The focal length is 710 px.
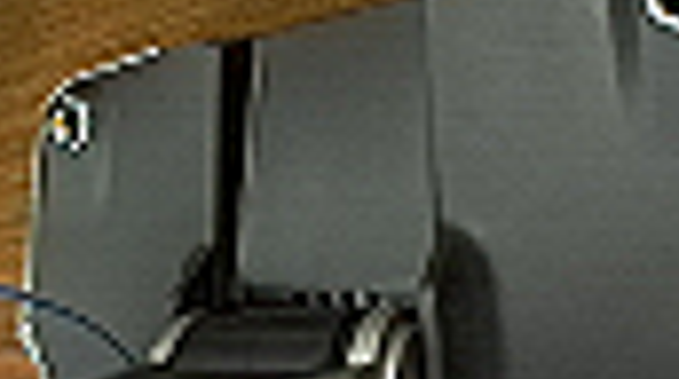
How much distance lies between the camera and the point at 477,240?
0.473 metres

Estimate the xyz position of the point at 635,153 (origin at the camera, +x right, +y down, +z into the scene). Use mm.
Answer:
(182, -22, 443)

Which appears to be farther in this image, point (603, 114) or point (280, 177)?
point (280, 177)

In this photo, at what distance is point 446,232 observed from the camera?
1.585 ft

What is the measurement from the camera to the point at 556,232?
0.456 meters

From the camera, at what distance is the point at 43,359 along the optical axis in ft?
2.192

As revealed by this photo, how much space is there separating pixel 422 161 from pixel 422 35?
10.7 centimetres

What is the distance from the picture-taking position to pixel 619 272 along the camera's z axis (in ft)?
1.441

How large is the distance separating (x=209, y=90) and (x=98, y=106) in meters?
0.131

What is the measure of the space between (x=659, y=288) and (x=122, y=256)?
0.433 metres

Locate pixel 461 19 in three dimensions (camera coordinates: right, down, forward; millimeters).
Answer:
(87, -122, 507)

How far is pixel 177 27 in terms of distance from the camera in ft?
2.446

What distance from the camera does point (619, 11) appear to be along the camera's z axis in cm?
45.4

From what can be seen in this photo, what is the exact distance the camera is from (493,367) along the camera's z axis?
454 millimetres

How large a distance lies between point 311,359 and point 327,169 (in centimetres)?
20.5

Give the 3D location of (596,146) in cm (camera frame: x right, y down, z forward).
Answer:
(16.2, -2.8, 45.3)

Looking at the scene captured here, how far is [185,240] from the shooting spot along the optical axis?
1.966ft

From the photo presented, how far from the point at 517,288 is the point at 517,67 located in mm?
147

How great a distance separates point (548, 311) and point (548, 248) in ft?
0.128

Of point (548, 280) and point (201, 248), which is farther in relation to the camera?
point (201, 248)

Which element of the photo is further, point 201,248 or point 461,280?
point 201,248
